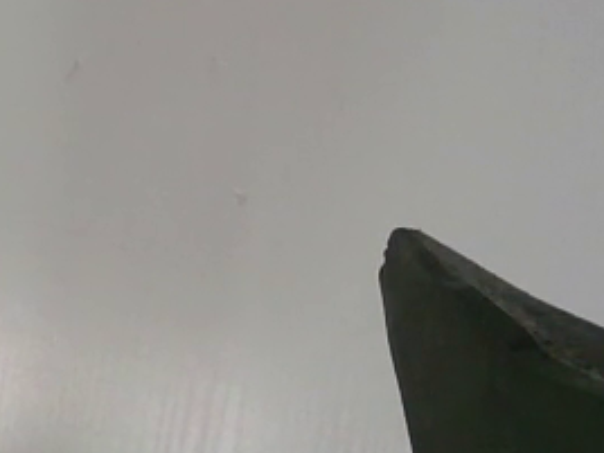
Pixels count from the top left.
Query: What's the 3D distance point (206, 260) to point (258, 370) (centimeters)? Answer in JSON.
Result: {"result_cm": 4.4}
Query: Going by depth from the camera, is point (587, 447) the nearer one relative to point (573, 294)? Answer in JSON.
Result: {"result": true}
Query: how far away is point (258, 370) from the camera in this shot
I need it in centimeters. Answer in JSON.
Result: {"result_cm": 31.9}
Query: Can you measure point (587, 447) to point (573, 294) (centimeters)? Answer in JSON.
Result: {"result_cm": 24.4}
